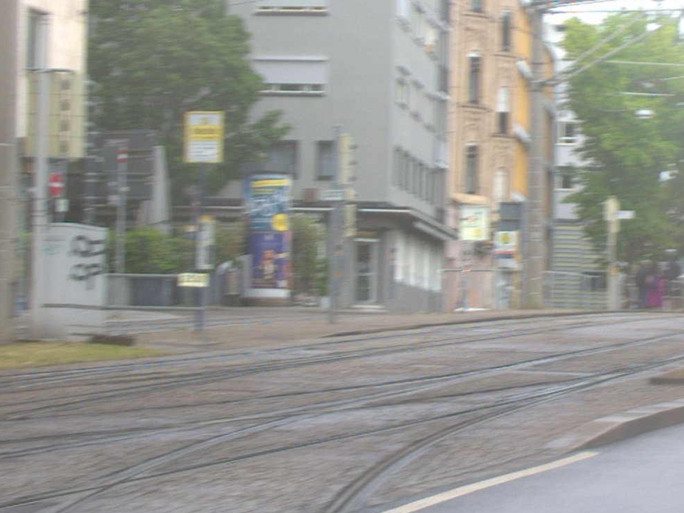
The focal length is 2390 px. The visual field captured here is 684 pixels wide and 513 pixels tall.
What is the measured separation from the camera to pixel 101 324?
1231 inches

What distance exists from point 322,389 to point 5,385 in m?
3.09

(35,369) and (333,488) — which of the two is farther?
(35,369)

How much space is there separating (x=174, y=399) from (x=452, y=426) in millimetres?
4092

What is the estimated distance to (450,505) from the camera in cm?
1319

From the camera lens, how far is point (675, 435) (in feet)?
60.6

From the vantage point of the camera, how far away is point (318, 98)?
7853cm

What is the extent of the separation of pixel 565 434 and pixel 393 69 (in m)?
60.9

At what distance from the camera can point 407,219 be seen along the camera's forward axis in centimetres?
7786

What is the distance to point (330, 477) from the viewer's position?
48.0 feet

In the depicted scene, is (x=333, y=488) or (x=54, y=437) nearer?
(x=333, y=488)

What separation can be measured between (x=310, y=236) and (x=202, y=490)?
56307 mm

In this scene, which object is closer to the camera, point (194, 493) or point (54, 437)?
point (194, 493)

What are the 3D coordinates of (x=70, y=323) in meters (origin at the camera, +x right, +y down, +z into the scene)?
(-3.51, 0.87, 31.05)

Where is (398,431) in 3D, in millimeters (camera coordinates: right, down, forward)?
(431, 1324, 18253)

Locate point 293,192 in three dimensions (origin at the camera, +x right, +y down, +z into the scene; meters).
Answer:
(-1.39, -1.87, 69.63)

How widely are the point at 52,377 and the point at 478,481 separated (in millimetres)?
10985

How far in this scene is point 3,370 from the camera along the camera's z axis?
85.2ft

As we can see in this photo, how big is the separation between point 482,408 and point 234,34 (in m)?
52.3

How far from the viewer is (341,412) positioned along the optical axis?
20.3m

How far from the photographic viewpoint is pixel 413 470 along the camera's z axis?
50.0ft

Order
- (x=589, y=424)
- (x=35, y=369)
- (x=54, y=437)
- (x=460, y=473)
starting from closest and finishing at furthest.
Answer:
(x=460, y=473)
(x=54, y=437)
(x=589, y=424)
(x=35, y=369)

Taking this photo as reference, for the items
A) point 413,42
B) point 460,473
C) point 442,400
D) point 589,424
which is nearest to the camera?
point 460,473
